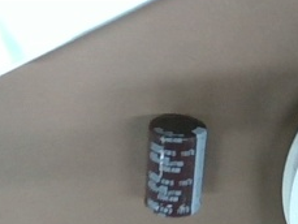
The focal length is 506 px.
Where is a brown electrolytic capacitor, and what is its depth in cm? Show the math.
Position in the image: (176, 164)
Edges: (173, 217), (179, 114)
Size in pixels = √((179 - 173)² + (217 - 114)²) = 103 px
True size ≈ 5.3 cm
Distance from the camera = focal length × true size / size in pixels = 506 × 5.3 / 103 = 26.0 cm
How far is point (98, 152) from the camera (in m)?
0.285
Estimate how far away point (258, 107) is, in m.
0.266
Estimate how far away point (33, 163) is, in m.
0.292
